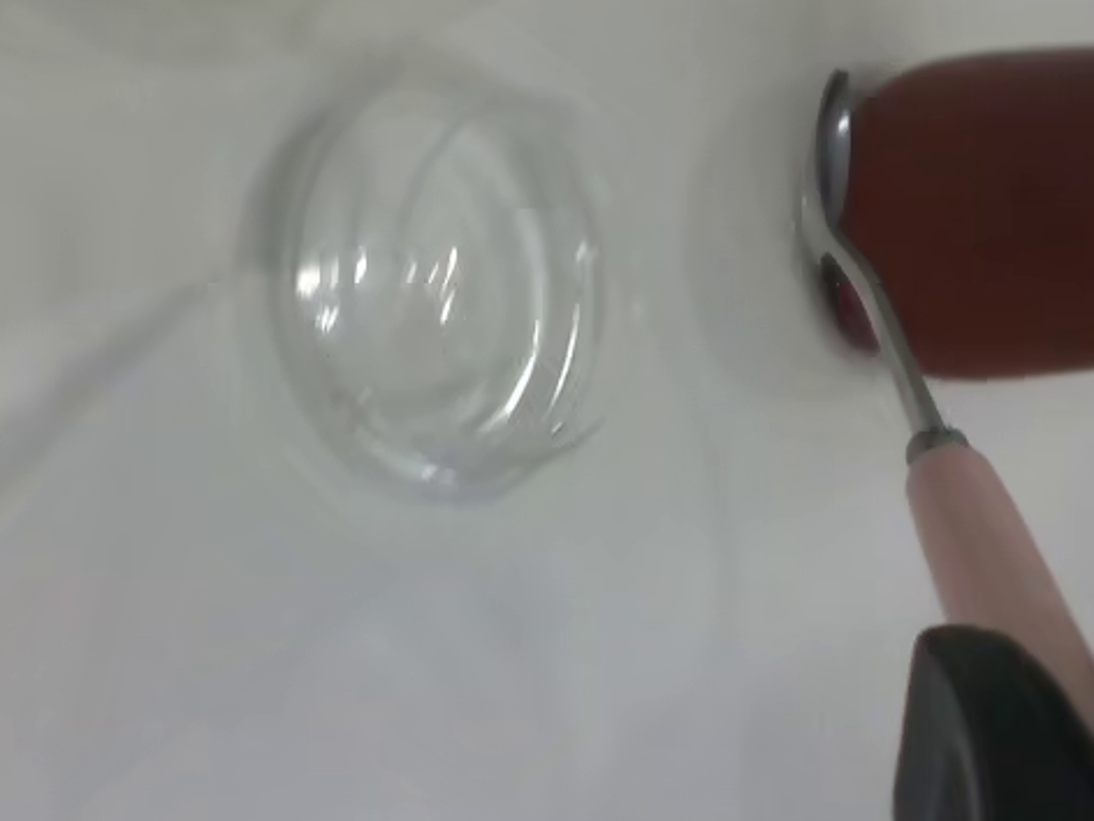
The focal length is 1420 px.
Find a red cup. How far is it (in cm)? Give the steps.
Location: (1039, 195)
Edge pixels: (1025, 51), (1045, 371)
Size in pixels = √((1045 - 1025)² + (371 - 51)²) = 321 px
Real size ≈ 8.7 cm
Distance = focal length × real size / size in pixels = 1420 × 8.7 / 321 = 38.5 cm
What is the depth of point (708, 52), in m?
0.373
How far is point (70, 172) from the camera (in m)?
0.244
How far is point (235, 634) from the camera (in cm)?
27.0
